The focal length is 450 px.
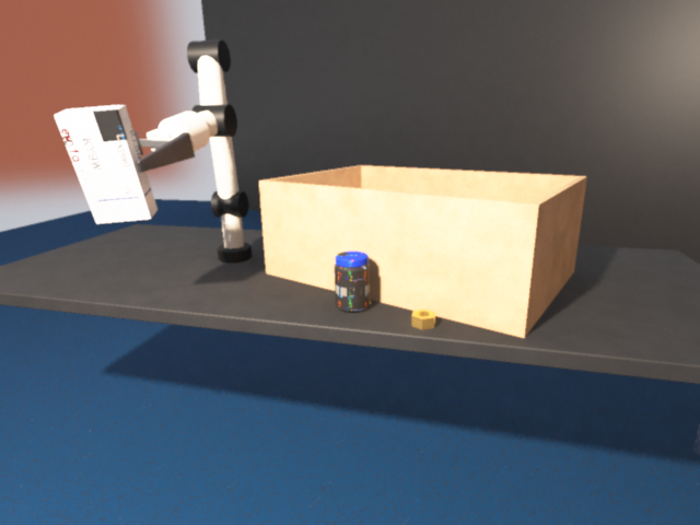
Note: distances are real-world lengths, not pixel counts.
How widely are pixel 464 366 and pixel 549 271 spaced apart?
1177mm

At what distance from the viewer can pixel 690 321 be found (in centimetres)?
78.5

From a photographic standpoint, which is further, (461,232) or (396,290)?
(396,290)

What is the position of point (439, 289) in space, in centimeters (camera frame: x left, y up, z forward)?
(-16.0, -4.8, 80.6)

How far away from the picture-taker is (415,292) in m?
0.84

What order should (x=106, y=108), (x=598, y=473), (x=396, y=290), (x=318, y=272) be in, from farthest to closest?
(x=598, y=473) → (x=318, y=272) → (x=396, y=290) → (x=106, y=108)

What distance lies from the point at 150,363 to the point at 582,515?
170.6 cm

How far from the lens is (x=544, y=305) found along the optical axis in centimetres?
82.5

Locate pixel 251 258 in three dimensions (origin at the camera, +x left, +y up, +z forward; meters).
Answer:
(0.263, 0.010, 1.195)

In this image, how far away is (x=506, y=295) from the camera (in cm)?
73.5

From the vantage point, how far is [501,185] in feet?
3.54

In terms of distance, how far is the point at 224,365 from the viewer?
1.95m

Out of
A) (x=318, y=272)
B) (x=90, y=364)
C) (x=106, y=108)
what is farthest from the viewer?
(x=90, y=364)

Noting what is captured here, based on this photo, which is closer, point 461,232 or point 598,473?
point 461,232

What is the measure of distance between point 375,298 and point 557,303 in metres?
0.35

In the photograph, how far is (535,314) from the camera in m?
0.78

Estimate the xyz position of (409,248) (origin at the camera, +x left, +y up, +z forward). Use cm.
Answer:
(-10.9, 2.5, 82.1)

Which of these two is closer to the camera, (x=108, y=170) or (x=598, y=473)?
(x=108, y=170)

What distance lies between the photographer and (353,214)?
34.51 inches

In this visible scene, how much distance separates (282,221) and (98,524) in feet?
3.13

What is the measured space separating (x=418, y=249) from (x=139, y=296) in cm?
58.8

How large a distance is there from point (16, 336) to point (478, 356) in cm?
244.2

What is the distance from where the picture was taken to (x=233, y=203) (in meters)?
1.12
